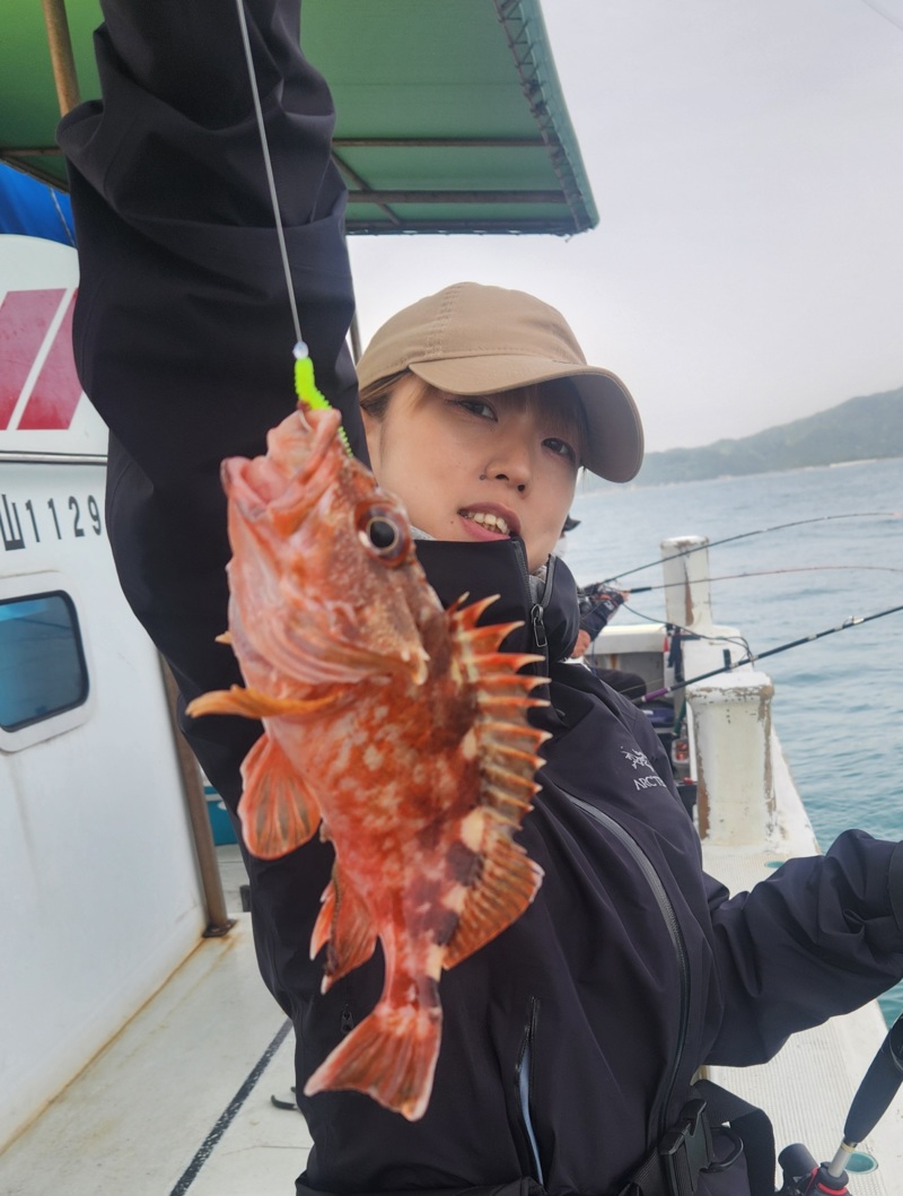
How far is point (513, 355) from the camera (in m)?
0.516
